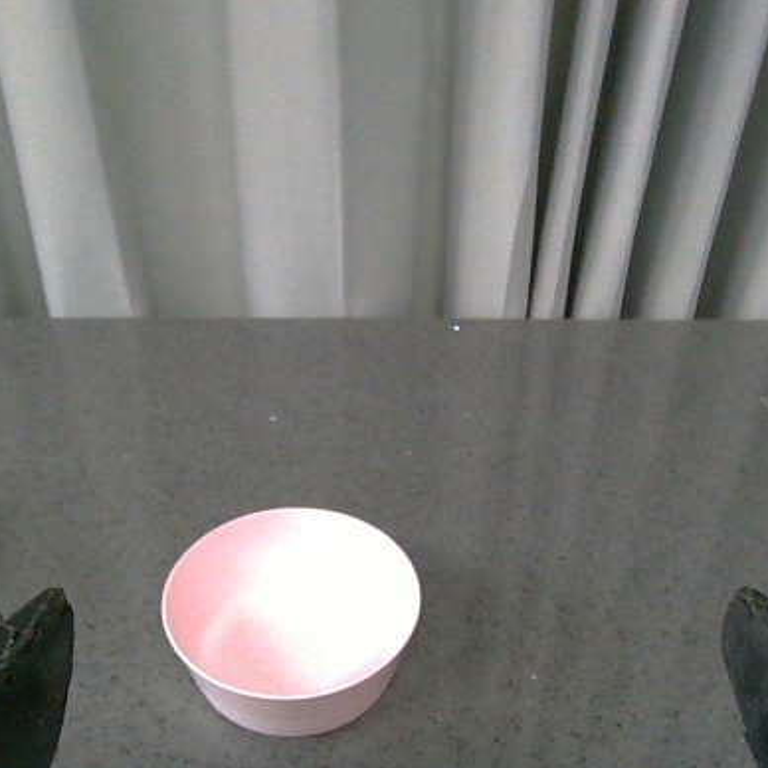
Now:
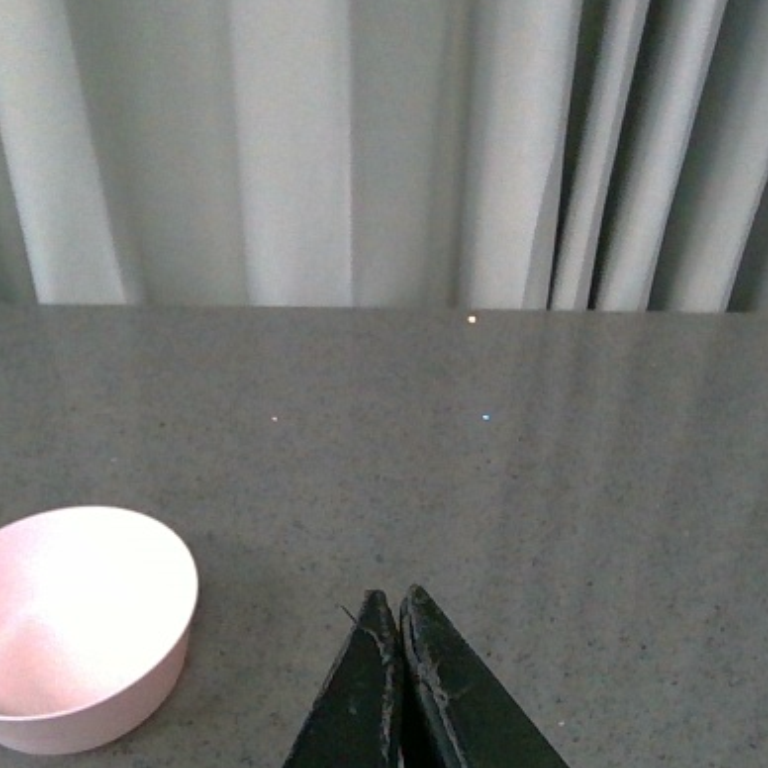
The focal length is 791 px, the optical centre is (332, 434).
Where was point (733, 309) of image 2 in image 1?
[700, 316]
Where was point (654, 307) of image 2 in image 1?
[626, 315]
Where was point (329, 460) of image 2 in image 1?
[324, 454]
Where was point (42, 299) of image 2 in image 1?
[54, 314]
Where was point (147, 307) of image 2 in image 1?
[152, 320]
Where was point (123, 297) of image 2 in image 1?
[130, 311]
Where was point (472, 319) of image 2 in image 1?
[456, 328]
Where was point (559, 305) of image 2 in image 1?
[537, 314]
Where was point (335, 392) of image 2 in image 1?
[329, 394]
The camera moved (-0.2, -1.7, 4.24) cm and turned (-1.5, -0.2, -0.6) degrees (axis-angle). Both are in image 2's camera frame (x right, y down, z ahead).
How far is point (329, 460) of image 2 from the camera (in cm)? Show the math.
In image 1: (324, 454)
Lens distortion: small
Corrected for the turn = (324, 454) rotated by (1.5, 0.2, 0.6) degrees = (327, 433)
Shift in y = 433 - 460 = -27 px
Pixels from centre = 433 - 434 = -1 px
Depth = (focal length × move down - pixels from centre × move ahead) / shift = (791 × (-1.7) - (-1) × 4.24) / (-27) = (-1344.7 - (-4.24)) / (-27) = -1340.46 / (-27) = 49.6 cm
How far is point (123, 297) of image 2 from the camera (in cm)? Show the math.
In image 1: (130, 311)
Lens distortion: small
Corrected for the turn = (130, 311) rotated by (1.5, 0.2, 0.6) degrees = (133, 288)
Shift in x = 133 - 123 = 10 px
Pixels from centre = 133 - 332 = -199 px
Depth = (focal length × move right - pixels from centre × move ahead) / shift = (791 × (-0.2) - (-199) × 4.24) / 10 = (-158.2 - (-843.76)) / 10 = 685.56 / 10 = 68.6 cm
